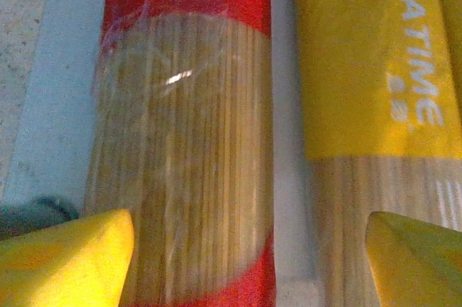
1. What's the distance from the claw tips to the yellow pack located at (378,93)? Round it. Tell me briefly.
The gap from the gripper tips to the yellow pack located at (378,93) is around 9cm.
